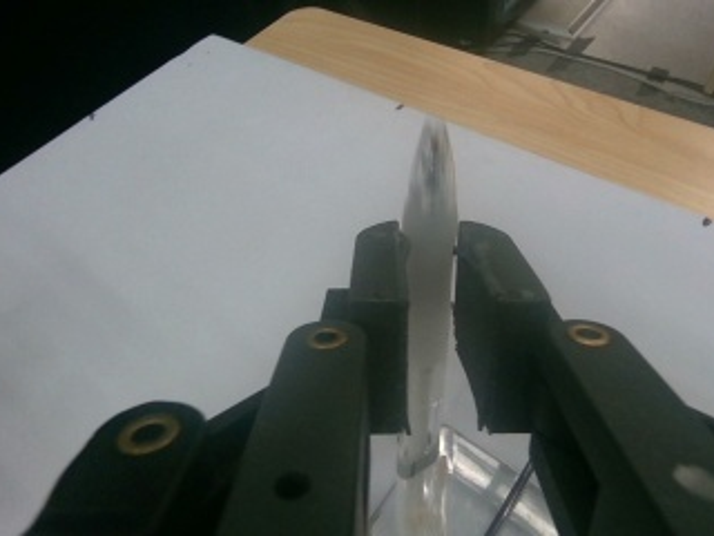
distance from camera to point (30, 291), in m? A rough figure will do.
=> About 0.28 m from the camera.
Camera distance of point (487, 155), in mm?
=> Approximately 294 mm.
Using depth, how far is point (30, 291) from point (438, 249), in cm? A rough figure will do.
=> approx 27 cm
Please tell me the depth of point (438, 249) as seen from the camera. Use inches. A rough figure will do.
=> About 4 in from the camera.
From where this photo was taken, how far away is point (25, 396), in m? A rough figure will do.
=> I'd say 0.25 m.
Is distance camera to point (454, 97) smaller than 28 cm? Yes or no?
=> No.
